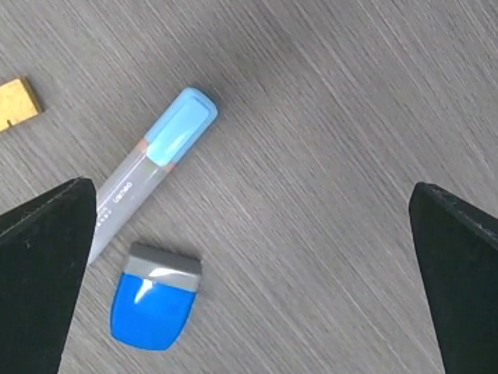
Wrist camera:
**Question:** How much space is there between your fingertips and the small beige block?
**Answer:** 0.191 meters.

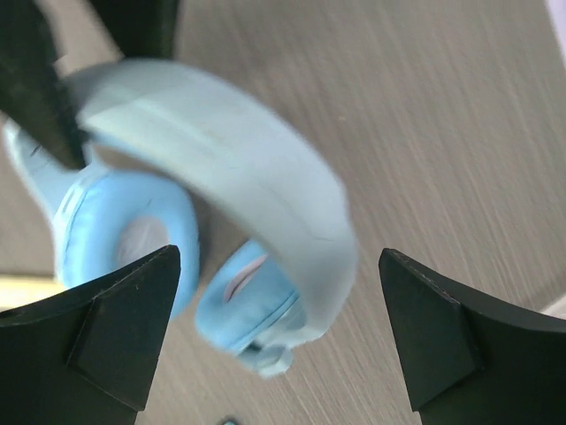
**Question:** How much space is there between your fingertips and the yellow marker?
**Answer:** 0.230 meters.

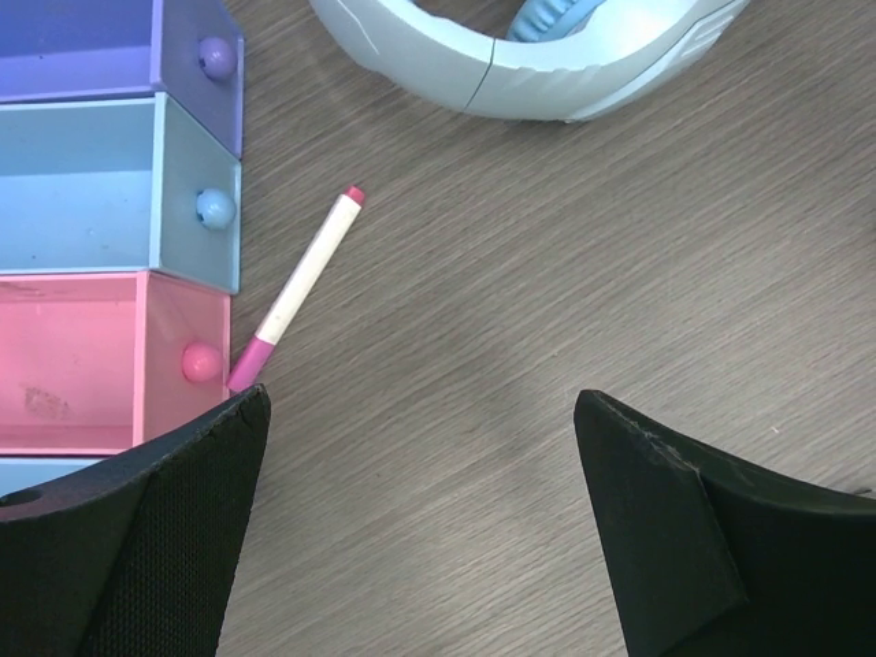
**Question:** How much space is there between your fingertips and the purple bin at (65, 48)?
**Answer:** 0.313 meters.

